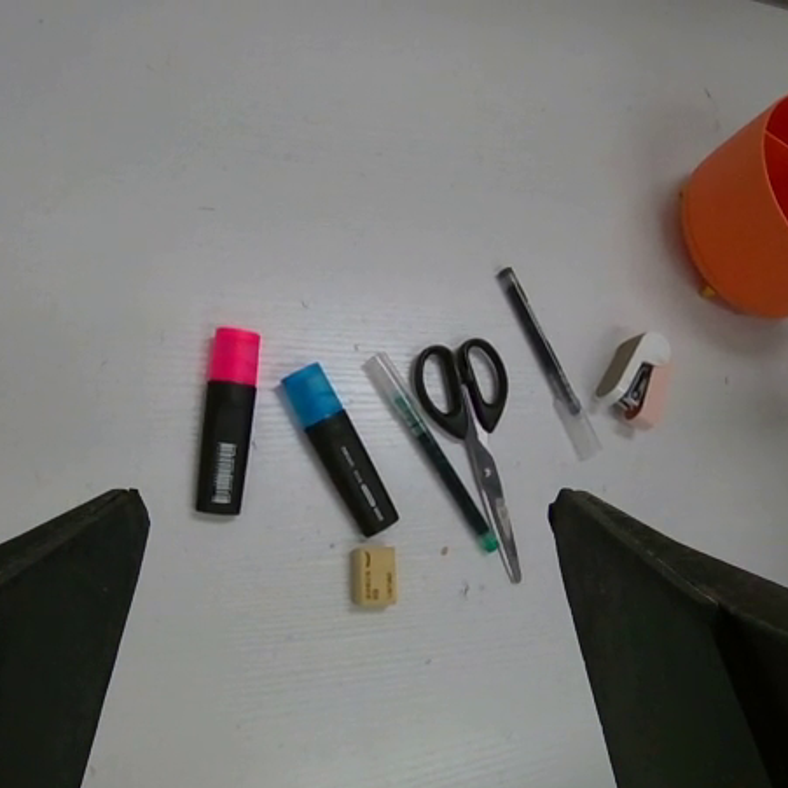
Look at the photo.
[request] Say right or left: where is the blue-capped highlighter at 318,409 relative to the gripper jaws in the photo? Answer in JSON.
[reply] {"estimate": "left"}
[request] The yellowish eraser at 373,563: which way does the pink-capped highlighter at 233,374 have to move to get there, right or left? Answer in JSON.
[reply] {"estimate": "right"}
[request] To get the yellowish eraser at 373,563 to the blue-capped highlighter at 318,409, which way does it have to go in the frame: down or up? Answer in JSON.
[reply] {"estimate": "up"}
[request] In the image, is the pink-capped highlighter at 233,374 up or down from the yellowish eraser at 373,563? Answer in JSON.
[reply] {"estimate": "up"}
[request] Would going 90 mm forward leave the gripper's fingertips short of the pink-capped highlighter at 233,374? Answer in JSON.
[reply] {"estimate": true}
